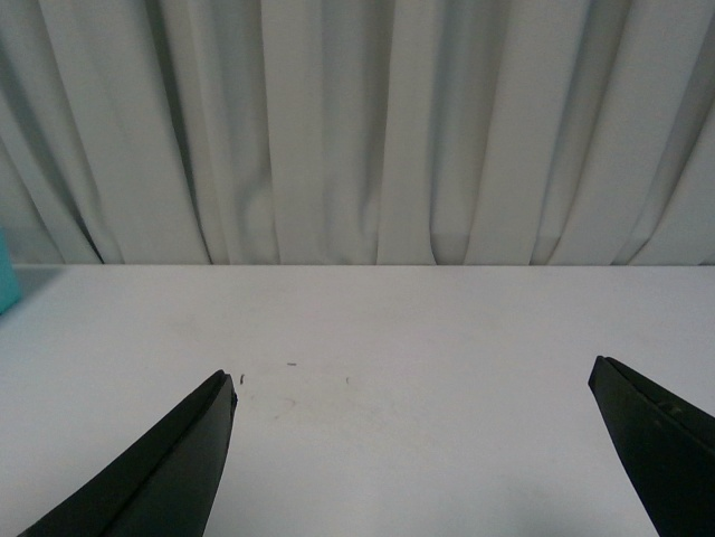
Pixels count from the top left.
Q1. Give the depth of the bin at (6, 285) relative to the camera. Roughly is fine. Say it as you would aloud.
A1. fifty-nine centimetres

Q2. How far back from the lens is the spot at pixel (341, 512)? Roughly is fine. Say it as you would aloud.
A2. thirty-four centimetres

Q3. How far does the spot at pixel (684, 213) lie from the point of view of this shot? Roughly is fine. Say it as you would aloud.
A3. fifty-six centimetres

